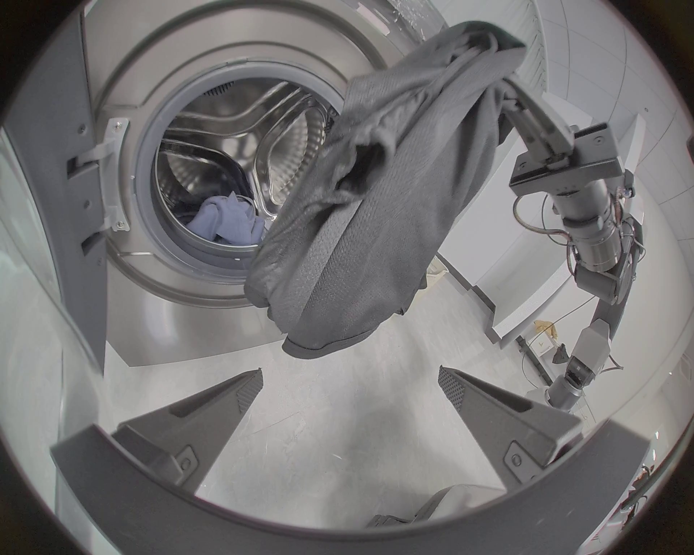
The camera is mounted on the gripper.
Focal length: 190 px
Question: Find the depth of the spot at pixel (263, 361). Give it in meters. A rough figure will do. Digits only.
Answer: 0.50

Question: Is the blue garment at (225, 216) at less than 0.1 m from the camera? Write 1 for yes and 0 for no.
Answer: 0

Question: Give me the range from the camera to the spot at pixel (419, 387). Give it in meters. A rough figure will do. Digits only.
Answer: 0.71

